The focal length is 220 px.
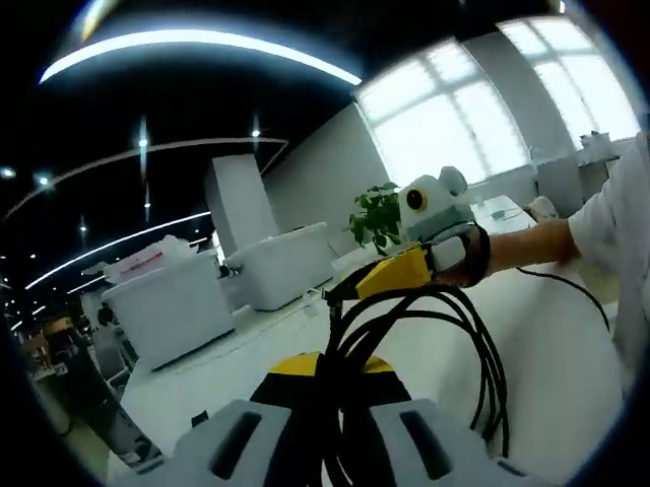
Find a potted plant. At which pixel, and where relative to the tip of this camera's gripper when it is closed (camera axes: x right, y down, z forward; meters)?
[377,218], offset (0.209, -0.181, 0.833)

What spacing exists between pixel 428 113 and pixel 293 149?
8.049 feet

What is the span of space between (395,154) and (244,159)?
2286 millimetres

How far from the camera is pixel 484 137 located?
1.638 metres

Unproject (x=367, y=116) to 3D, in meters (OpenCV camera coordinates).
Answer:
(0.478, -1.784, 2.492)

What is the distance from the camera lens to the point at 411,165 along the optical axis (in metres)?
2.332

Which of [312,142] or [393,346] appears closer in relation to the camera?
[393,346]

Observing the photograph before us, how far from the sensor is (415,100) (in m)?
1.998

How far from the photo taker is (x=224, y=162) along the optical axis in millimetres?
2771

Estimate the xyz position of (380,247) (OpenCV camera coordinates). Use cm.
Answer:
(24.7, -0.1, 107.7)

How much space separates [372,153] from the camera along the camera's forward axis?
2599mm

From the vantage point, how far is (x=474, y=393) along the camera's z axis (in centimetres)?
13.4

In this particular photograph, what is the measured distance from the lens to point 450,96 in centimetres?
170.7

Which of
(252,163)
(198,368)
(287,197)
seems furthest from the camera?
(287,197)

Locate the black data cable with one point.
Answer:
(479,345)

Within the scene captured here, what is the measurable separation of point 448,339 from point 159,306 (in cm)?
69.9

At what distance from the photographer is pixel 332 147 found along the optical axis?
300.3 cm

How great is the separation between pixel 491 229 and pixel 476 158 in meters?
1.780

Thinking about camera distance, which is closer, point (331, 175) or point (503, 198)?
point (503, 198)

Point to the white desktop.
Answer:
(554, 406)
